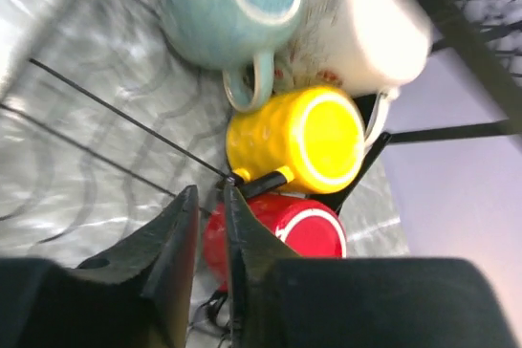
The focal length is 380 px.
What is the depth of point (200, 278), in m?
0.341
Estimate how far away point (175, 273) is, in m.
0.087
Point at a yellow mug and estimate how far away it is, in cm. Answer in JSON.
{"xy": [302, 139], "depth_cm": 27.3}
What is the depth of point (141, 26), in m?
0.329
